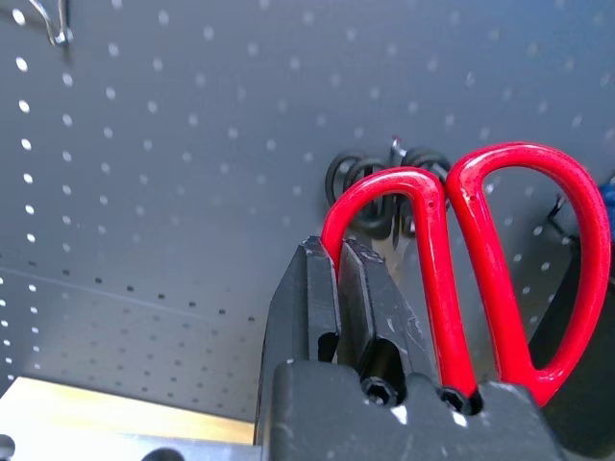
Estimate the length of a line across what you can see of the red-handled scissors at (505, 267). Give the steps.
Real size ≈ 7.1 cm
Edge pixels: (413, 168), (583, 351)
Size in pixels = √((583 - 413)² + (351 - 168)²) = 250 px
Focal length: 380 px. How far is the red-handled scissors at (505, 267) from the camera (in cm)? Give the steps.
Depth = focal length × real size / size in pixels = 380 × 7.1 / 250 = 10.8 cm
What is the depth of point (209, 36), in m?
0.197
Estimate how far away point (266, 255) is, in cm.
27.0
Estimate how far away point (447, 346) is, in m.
0.103
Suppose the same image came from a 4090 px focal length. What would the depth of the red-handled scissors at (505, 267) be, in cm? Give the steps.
Depth = focal length × real size / size in pixels = 4090 × 7.1 / 250 = 116.2 cm
